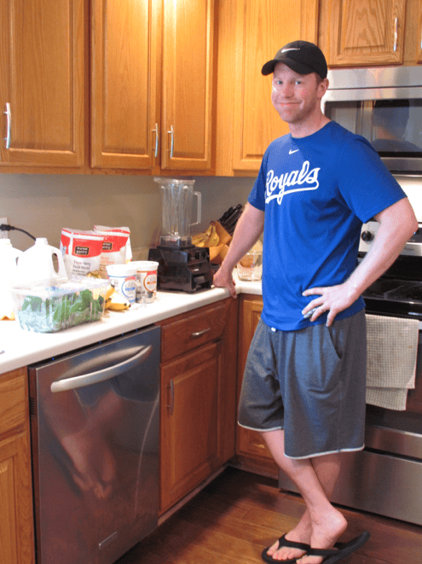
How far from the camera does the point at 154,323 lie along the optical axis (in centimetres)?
200

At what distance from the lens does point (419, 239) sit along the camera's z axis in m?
2.31

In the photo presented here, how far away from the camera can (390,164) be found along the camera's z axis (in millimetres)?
2330

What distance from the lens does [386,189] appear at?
5.56 ft

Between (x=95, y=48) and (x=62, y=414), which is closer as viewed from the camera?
(x=62, y=414)

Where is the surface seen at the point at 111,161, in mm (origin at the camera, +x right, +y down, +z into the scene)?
(-356, -429, 2125)

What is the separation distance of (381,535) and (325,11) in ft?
6.83

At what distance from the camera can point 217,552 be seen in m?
2.10

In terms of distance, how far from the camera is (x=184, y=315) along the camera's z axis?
215 centimetres

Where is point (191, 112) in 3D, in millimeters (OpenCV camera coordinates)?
(-84, -726, 2545)

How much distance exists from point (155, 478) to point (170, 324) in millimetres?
533

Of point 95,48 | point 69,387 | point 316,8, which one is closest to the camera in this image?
point 69,387

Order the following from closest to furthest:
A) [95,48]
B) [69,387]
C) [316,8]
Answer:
[69,387]
[95,48]
[316,8]

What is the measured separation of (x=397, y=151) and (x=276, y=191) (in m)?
0.71

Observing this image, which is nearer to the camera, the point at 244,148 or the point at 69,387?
the point at 69,387

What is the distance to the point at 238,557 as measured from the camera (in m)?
2.08

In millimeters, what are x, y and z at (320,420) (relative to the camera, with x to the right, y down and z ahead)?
(344, 436, 1878)

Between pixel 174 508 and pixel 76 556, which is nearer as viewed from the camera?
pixel 76 556

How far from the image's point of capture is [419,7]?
88.2 inches

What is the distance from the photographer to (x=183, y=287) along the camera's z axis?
7.57 feet

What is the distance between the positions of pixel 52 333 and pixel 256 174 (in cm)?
138

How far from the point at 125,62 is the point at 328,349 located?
1234mm

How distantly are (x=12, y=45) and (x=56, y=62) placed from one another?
0.19 m
